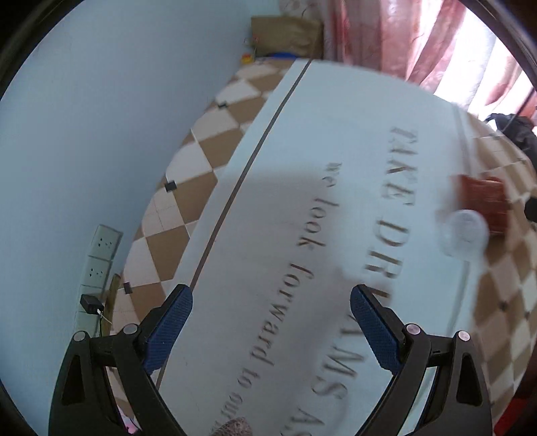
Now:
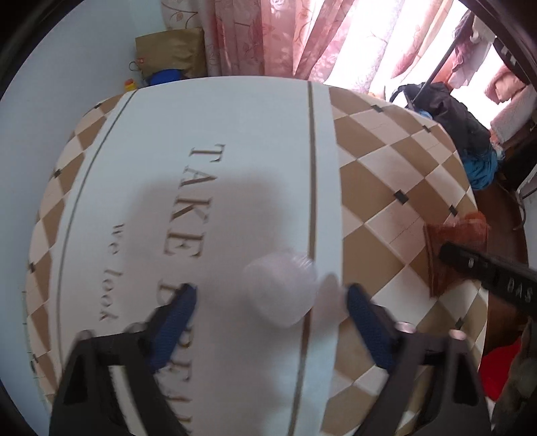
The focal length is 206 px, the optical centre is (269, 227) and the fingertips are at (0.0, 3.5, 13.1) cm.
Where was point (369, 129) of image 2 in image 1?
[491, 151]
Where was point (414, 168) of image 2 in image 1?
[515, 188]
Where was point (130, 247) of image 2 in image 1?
[347, 184]
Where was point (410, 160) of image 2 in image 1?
[513, 181]
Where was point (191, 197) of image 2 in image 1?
[402, 161]
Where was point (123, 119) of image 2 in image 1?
[305, 80]
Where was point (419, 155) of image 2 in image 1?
[517, 179]
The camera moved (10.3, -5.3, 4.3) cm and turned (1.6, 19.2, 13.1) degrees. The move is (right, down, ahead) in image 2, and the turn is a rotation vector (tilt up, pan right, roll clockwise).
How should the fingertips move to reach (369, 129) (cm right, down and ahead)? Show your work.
In image 1: (491, 151)
Lens distortion: too large to triangulate
Depth by eye ≈ 17.2 cm
Right of the camera ≈ 10.0 cm
Down from the camera ≈ -9.8 cm
From the fingertips = (right, down, depth) − fingertips = (10.0, -9.8, 17.2) − (0.0, 3.5, 13.1) = (10.0, -13.3, 4.1) cm
Is that point where the fingertips would close? no
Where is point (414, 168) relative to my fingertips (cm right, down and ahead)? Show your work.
In image 1: (515, 188)
Lens distortion: too large to triangulate
Depth by eye ≈ 16.2 cm
Right of the camera ≈ 14.5 cm
Down from the camera ≈ -5.9 cm
From the fingertips = (right, down, depth) − fingertips = (14.5, -5.9, 16.2) − (0.0, 3.5, 13.1) = (14.5, -9.4, 3.1) cm
Is that point where the fingertips would close? no
